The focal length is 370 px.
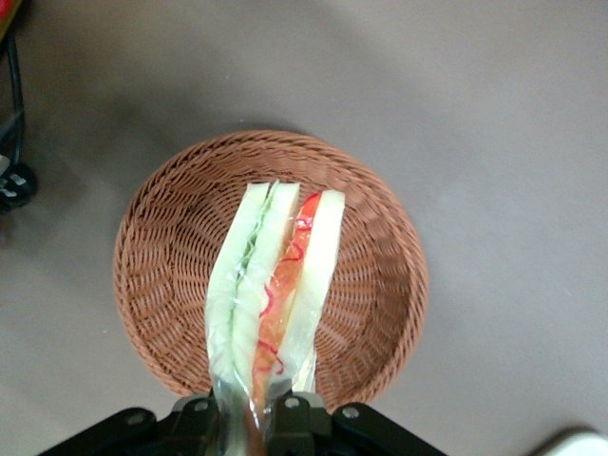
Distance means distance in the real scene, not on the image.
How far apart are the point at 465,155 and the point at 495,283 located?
0.135 m

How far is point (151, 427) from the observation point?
107mm

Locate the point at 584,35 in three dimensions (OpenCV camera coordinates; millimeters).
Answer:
(241, -171, 319)

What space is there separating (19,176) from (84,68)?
125mm

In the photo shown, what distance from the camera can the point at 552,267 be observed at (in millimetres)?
366

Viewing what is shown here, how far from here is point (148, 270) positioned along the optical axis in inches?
14.50

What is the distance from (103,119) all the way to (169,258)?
0.156 metres

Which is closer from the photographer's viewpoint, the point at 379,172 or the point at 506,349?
the point at 379,172

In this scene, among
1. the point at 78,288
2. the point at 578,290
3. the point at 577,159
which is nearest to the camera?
the point at 577,159

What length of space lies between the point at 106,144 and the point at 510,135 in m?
0.397

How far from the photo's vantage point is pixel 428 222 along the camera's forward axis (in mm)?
366

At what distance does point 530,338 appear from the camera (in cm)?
38.5

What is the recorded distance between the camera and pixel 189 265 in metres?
0.383

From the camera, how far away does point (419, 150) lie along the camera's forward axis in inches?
13.85

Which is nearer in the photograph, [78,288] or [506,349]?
[506,349]

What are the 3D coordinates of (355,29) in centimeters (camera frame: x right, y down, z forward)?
(4.5, -18.4, 33.3)

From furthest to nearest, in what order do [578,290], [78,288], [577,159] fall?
[78,288] > [578,290] > [577,159]

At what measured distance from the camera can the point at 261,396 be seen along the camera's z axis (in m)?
0.124

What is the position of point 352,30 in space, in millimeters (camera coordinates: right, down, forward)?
(42, -184, 333)

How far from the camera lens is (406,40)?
33.1 centimetres

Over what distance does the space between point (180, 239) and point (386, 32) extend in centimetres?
28.0

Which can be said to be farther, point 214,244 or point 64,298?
point 64,298

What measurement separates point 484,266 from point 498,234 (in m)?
0.035
